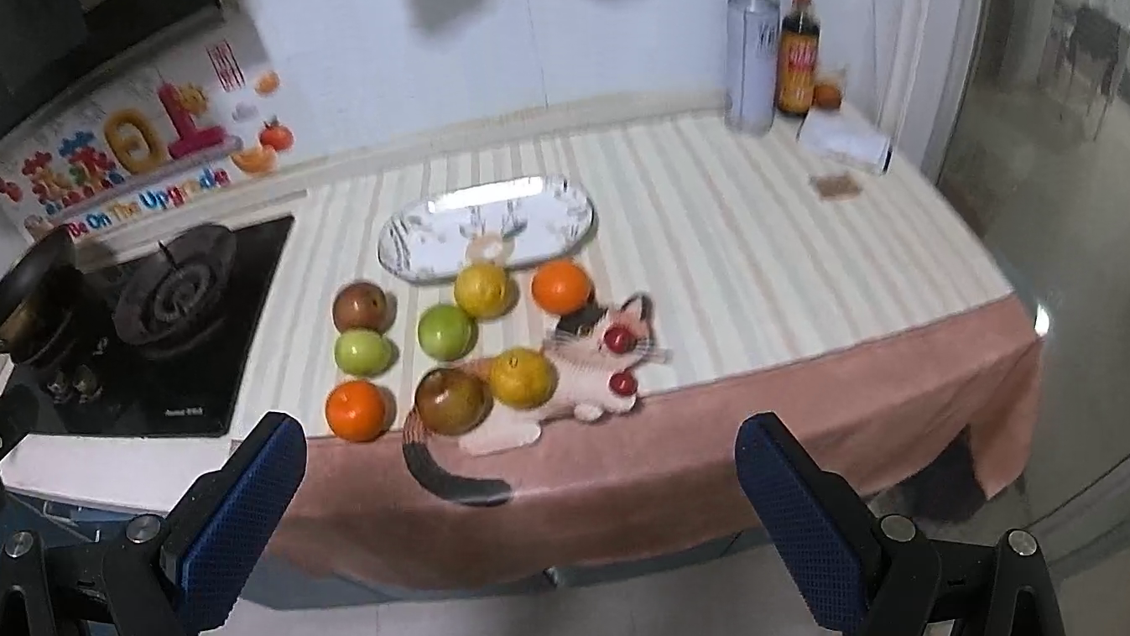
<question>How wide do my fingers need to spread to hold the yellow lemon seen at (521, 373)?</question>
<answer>63 mm.</answer>
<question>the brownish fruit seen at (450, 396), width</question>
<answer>70 mm.</answer>
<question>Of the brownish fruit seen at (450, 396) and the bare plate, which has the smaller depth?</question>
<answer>The brownish fruit.</answer>
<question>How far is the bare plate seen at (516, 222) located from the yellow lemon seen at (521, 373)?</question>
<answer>258 mm.</answer>
